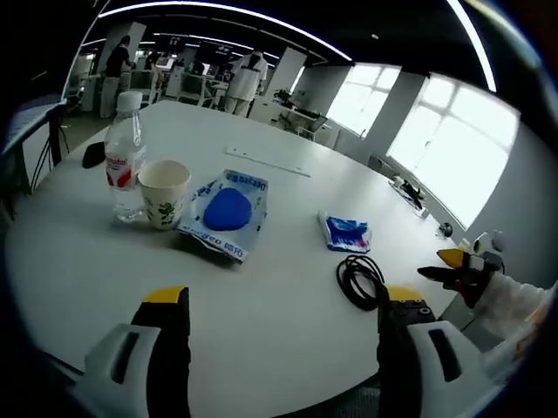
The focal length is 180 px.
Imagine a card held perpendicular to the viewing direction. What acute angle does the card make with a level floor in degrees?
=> 57 degrees
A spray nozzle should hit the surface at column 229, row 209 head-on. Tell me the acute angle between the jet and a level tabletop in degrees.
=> 88 degrees
